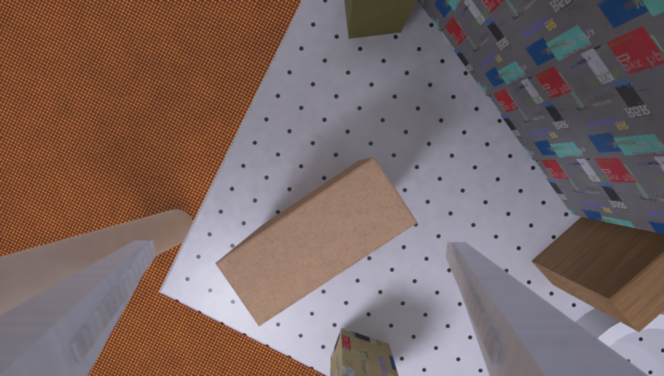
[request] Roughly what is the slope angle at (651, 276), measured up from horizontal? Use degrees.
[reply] About 0 degrees.
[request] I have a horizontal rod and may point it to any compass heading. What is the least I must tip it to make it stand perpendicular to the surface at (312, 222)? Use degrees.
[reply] About 90 degrees.
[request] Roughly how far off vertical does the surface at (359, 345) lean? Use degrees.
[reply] About 0 degrees.
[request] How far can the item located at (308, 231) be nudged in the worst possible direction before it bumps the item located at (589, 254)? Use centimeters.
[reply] About 11 cm.
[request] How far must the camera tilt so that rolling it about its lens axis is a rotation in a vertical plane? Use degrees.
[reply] About 87 degrees.
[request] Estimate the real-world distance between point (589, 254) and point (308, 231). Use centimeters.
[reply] About 17 cm.
